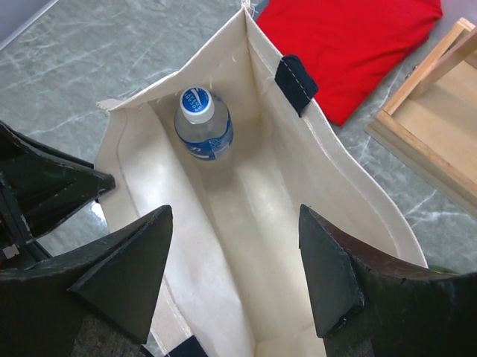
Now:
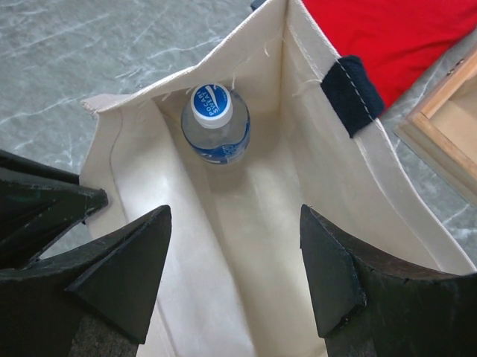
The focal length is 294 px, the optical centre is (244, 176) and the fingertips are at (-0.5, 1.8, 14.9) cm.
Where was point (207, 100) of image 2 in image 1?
[193, 99]
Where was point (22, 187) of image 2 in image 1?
[54, 164]
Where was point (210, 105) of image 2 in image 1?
[195, 103]
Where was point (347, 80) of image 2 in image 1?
[290, 73]
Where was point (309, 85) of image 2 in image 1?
[270, 83]
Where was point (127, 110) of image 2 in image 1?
[130, 110]
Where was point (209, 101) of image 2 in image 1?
[194, 100]
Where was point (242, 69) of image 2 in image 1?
[217, 74]
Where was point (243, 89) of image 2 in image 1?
[223, 94]
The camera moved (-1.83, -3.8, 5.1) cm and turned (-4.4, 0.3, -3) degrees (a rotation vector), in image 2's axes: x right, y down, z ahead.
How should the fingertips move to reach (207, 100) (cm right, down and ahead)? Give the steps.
Match in image 1: (193, 99)
Lens distortion: small
With the camera's turn undone = (193, 99) rotated by (4.4, -0.3, 3) degrees = (195, 72)
Disparity in y = 72 - 100 = -28 px
Pixels from centre = 72 - 176 = -104 px
Depth = (focal length * move down - pixels from centre * move ahead) / disparity = (294 * (-3.8) - (-104) * 5.1) / (-28) = (-1117.2 - (-530.4)) / (-28) = -586.8 / (-28) = 21.0 cm
Right of the camera = (x - centre x) * depth / focal length = (207 - 244) * 21.0 / 294 = -2.6 cm
Down from the camera = (y - centre y) * depth / focal length = (100 - 176) * 21.0 / 294 = -5.4 cm
Offset = (right, down, depth) - fingertips = (-2.6, -5.4, 21.0) - (-0.5, 1.8, 14.9) = (-2.1, -7.2, 6.1) cm
Would closing now pinch that exact spot? no
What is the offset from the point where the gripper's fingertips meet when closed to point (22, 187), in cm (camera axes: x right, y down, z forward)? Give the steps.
Match in image 1: (54, 164)
Lens distortion: small
With the camera's turn undone = (54, 164) rotated by (4.4, -0.3, 3) degrees = (52, 131)
Disparity in y = 131 - 187 = -56 px
Pixels from centre = 131 - 176 = -45 px
Depth = (focal length * move down - pixels from centre * move ahead) / disparity = (294 * (-3.8) - (-45) * 5.1) / (-56) = (-1117.2 - (-229.5)) / (-56) = -887.7 / (-56) = 15.9 cm
Right of the camera: about -12.2 cm
Down from the camera: about 0.6 cm
Offset = (right, down, depth) - fingertips = (-12.2, 0.6, 15.9) - (-0.5, 1.8, 14.9) = (-11.7, -1.2, 1.0) cm
Would closing now pinch that exact spot? no
